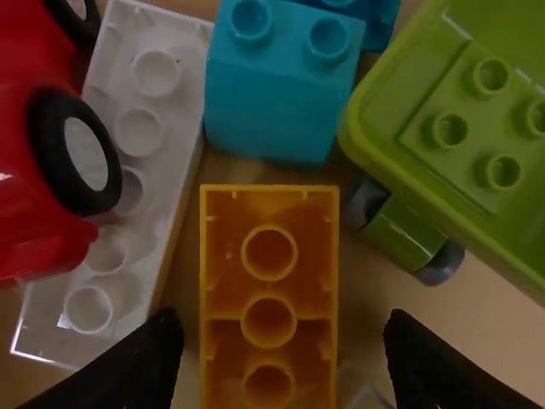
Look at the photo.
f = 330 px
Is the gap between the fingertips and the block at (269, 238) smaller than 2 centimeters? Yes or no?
No
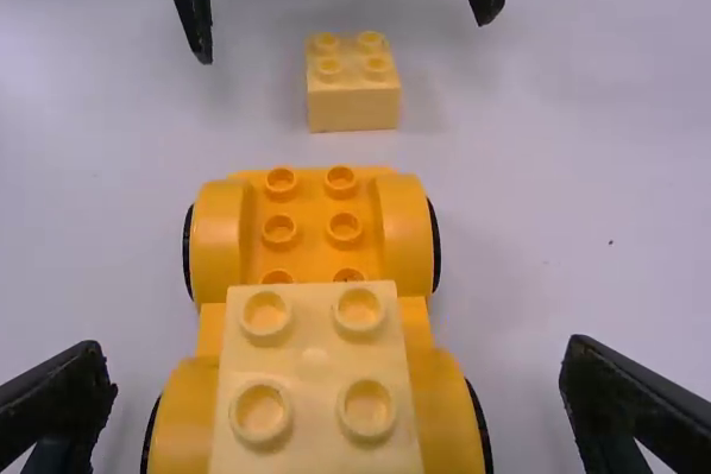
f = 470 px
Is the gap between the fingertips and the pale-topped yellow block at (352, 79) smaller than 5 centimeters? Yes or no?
No
